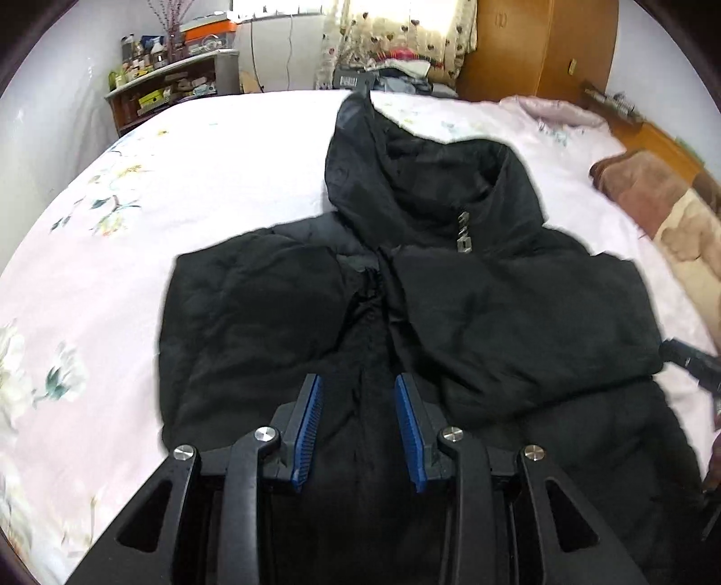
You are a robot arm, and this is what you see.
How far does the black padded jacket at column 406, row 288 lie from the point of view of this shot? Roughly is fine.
15 cm.

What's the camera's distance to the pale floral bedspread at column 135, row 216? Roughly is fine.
25 cm.

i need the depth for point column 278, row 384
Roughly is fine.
13 cm.

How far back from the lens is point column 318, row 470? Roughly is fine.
11 cm.

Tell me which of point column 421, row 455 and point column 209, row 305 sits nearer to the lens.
Point column 421, row 455.

